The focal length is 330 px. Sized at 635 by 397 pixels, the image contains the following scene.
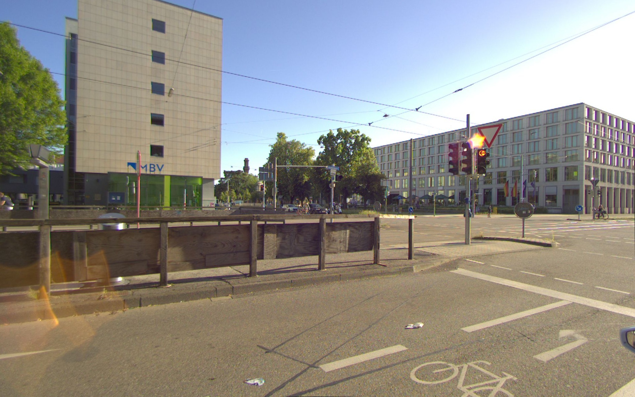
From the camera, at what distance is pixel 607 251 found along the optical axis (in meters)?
10.0

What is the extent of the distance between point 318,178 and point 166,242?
215ft

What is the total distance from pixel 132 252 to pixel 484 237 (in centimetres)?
1251

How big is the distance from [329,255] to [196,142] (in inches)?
1340

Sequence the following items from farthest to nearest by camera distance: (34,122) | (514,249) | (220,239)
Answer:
1. (34,122)
2. (514,249)
3. (220,239)

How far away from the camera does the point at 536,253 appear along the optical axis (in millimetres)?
9436

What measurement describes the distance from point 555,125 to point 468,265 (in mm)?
84641

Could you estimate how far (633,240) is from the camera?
13326 millimetres

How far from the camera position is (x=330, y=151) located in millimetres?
65428

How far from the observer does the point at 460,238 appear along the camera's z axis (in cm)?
1271

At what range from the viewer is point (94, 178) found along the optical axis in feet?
109

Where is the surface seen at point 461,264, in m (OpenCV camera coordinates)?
(3.39, 1.47, 7.80)

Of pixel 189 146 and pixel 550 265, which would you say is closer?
pixel 550 265

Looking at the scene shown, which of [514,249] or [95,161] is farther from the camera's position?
[95,161]

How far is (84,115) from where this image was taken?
3247cm

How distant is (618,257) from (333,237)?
849 cm

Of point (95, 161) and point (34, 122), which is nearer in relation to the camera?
point (34, 122)

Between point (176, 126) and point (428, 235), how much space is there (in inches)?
1268

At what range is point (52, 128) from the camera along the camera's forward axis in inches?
1055

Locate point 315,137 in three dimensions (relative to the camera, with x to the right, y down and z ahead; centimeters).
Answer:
(-98, -1258, 6752)

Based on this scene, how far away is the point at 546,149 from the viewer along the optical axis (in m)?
75.3

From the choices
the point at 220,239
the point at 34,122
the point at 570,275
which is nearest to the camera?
the point at 220,239

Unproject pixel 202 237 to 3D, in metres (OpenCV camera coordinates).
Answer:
(-1.94, 0.57, 5.37)
